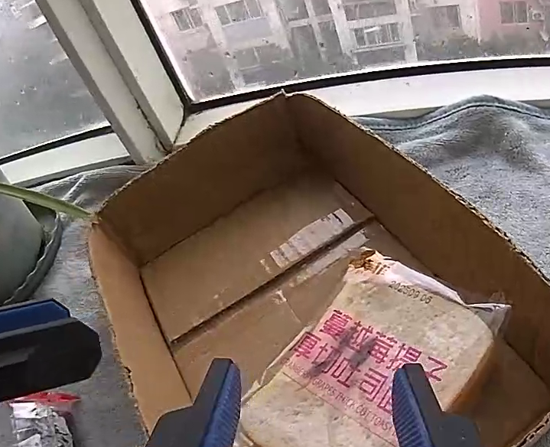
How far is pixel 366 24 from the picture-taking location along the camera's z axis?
34.3 centimetres

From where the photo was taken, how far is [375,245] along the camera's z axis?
28.3cm

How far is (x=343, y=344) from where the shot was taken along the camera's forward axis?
0.656 ft

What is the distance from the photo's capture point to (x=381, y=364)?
185mm

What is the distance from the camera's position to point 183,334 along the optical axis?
28.3cm

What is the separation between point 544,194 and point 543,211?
0.60 inches

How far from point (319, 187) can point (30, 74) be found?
32.8 centimetres

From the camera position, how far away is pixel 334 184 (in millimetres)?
327

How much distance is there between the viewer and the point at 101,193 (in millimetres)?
430

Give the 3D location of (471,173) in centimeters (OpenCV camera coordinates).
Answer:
(13.3, -3.6, 30.2)

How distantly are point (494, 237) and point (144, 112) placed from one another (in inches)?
12.17

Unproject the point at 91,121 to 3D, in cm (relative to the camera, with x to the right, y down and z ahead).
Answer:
(-19.5, -10.9, 46.6)

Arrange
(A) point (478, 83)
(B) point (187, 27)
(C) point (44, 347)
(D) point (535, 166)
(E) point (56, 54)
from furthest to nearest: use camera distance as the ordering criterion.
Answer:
(E) point (56, 54)
(B) point (187, 27)
(A) point (478, 83)
(D) point (535, 166)
(C) point (44, 347)

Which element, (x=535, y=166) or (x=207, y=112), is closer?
(x=535, y=166)

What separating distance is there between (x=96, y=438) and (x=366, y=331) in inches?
7.29

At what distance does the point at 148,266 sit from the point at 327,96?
0.648 feet

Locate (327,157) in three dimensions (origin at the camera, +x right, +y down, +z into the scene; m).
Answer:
(0.036, -0.046, 0.326)

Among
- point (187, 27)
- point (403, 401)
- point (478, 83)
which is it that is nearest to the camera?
point (403, 401)

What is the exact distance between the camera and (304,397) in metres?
0.194

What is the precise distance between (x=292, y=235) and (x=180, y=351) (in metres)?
0.104

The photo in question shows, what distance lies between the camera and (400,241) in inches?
10.96

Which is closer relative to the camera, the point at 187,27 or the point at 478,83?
the point at 478,83

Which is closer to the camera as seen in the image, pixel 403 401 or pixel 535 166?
pixel 403 401
